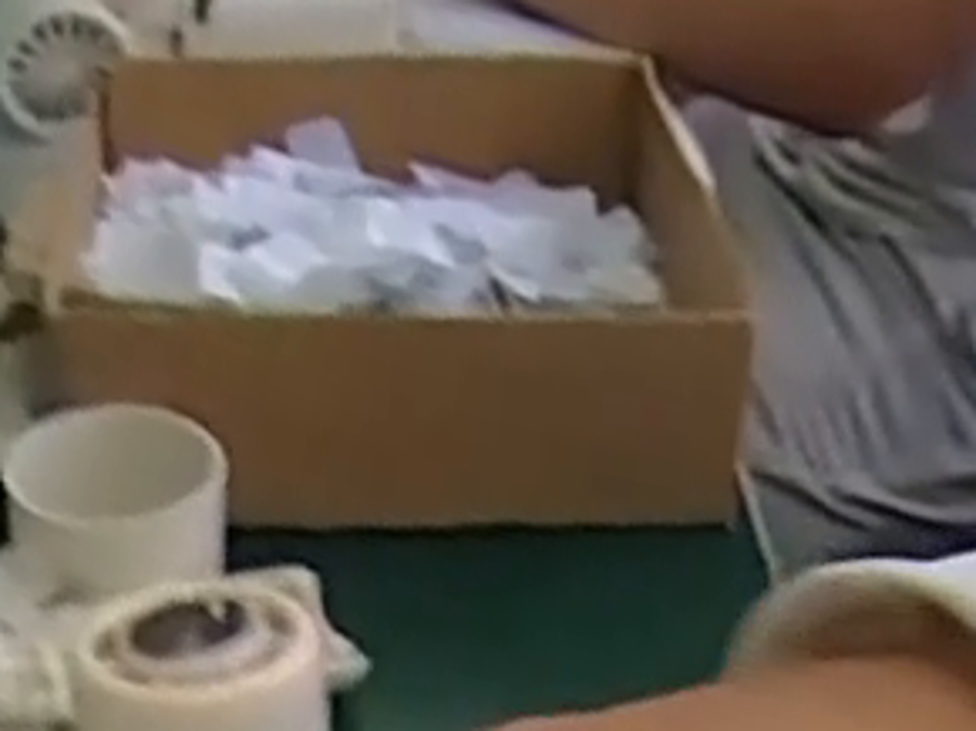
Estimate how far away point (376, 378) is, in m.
0.622
